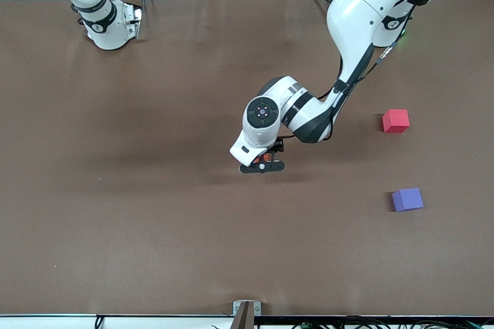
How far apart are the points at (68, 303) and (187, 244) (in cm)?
38.2
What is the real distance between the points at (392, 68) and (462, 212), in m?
0.555
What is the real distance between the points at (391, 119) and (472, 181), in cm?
32.7
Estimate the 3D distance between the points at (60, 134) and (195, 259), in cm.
65.3
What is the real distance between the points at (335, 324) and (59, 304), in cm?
80.8
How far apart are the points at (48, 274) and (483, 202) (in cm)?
137.6
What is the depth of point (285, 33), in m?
1.294
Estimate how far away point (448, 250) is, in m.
1.013
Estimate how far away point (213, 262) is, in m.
1.012
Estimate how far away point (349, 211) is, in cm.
105.5
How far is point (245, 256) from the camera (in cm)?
101.6
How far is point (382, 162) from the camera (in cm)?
111.8
